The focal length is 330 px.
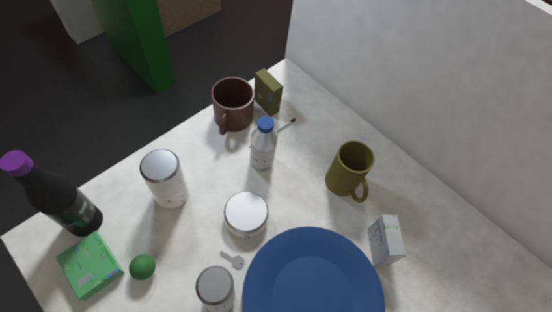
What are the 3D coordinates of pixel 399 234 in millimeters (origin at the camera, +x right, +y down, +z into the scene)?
(215, 138, 572)

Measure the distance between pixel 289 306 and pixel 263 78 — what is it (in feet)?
1.499

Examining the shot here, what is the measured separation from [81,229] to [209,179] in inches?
9.53

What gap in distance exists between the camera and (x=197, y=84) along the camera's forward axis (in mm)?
1817

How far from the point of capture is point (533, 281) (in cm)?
63.6

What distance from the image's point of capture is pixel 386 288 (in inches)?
23.78

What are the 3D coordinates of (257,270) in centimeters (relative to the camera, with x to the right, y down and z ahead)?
(-3.3, 20.5, 58.5)

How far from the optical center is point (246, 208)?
620mm

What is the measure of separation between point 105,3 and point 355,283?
1610mm

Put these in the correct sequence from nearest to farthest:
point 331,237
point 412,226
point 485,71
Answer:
point 485,71 → point 331,237 → point 412,226

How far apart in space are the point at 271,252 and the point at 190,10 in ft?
5.898

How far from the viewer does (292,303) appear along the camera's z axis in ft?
1.877

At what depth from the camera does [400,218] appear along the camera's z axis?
0.678 metres

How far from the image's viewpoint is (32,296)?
1.222m

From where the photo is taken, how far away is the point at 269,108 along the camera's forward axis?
75.6 centimetres

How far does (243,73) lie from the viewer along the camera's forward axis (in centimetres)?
189.1

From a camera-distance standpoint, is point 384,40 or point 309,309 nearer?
point 309,309

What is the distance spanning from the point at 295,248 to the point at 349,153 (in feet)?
0.719

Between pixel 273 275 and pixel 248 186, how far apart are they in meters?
0.185

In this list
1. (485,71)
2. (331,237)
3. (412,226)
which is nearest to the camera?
(485,71)

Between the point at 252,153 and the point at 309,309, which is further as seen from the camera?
the point at 252,153

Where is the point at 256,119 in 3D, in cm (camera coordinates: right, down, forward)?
(-4.7, -8.5, 77.1)
